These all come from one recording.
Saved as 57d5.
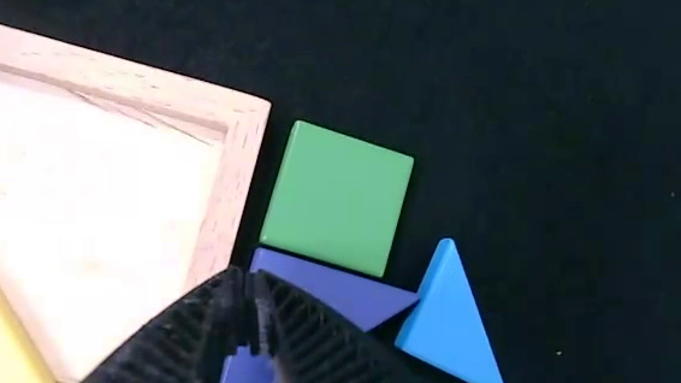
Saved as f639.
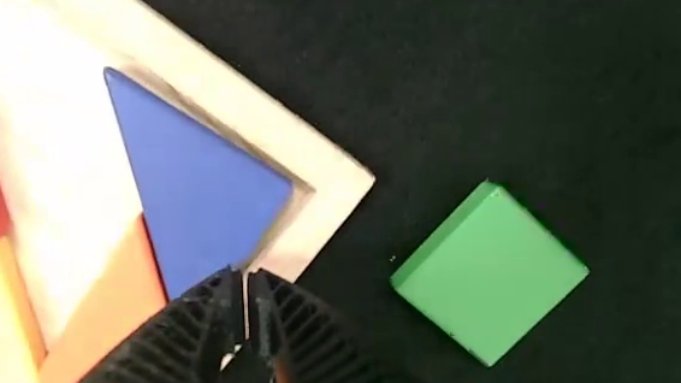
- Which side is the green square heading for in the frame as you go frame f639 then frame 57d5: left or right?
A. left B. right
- A
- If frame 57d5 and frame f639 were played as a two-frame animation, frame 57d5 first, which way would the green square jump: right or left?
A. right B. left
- A
